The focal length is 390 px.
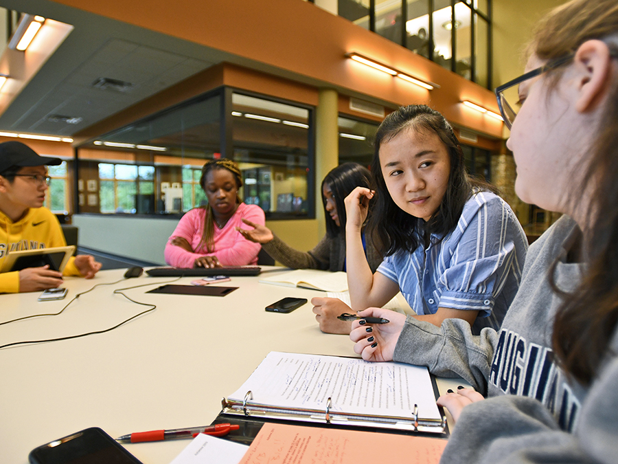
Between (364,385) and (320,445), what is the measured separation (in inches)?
7.5

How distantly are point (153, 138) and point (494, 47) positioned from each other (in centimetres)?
784

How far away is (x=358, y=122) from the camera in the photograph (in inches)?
225

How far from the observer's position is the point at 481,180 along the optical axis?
127 centimetres

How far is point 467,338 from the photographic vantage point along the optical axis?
805 millimetres

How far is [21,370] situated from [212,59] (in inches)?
152

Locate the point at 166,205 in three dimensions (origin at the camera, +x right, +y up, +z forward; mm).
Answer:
(-2035, 383, 5536)

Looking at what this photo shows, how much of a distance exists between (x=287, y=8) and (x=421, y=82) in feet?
9.29

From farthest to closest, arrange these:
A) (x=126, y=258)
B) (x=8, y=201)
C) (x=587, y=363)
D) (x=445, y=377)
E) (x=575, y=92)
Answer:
1. (x=126, y=258)
2. (x=8, y=201)
3. (x=445, y=377)
4. (x=575, y=92)
5. (x=587, y=363)

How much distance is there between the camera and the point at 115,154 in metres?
7.06

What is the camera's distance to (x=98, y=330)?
1.10m

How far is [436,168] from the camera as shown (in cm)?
114

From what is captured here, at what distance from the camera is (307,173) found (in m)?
5.10

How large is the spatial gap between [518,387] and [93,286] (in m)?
1.75

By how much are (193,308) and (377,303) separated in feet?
2.11

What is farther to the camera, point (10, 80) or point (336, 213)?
point (10, 80)

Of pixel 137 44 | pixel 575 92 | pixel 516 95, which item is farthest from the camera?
pixel 137 44

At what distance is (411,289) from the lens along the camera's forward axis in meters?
1.30

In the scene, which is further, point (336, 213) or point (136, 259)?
point (136, 259)

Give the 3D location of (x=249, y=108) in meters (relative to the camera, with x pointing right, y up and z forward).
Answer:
(-0.69, 1.42, 4.49)

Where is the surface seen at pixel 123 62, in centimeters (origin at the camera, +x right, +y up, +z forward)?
(-202, 184, 422)

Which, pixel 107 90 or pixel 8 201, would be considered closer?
pixel 8 201

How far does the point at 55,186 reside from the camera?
37.5 ft
